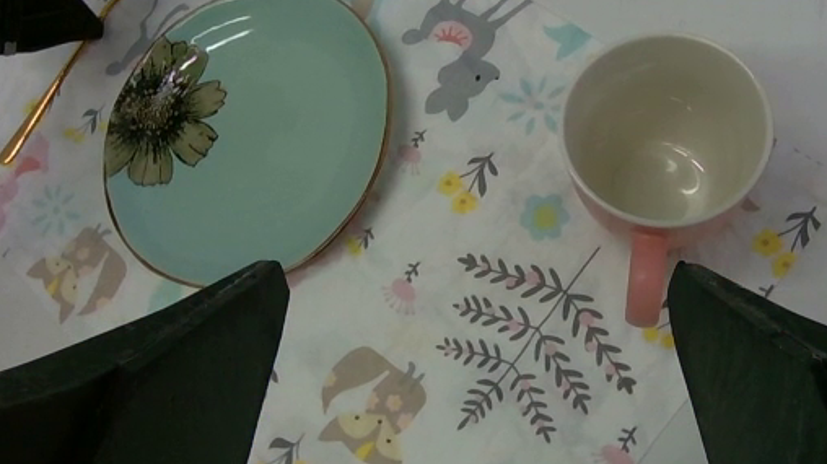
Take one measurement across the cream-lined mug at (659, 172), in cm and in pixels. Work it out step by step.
True size ≈ 7.7 cm
Edge pixels: (565, 106), (726, 220)
Apparent size = √((726 - 565)² + (220 - 106)²) = 197 px
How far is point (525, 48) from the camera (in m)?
0.383
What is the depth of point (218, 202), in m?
0.397
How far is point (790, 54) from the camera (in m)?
0.345
